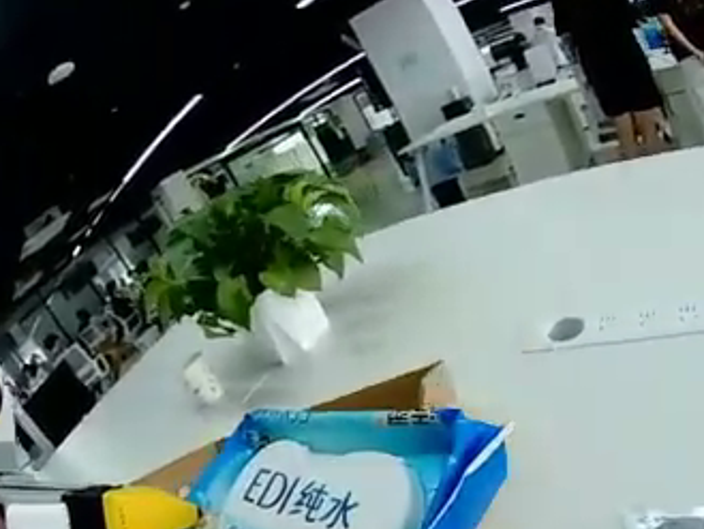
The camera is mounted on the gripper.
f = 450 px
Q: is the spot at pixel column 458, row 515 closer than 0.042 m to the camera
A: no
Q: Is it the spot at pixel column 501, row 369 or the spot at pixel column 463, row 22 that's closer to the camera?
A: spot at pixel column 501, row 369
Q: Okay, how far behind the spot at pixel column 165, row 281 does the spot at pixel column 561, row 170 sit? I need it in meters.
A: 2.20
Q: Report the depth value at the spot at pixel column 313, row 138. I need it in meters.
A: 6.22
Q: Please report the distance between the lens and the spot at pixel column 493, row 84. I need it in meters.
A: 5.22
